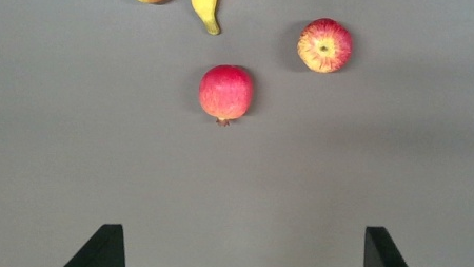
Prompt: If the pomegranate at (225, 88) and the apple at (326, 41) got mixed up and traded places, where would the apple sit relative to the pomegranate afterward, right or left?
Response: Left.

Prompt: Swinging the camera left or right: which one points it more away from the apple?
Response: Left.

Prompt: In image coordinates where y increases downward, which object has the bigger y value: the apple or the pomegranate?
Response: The pomegranate.

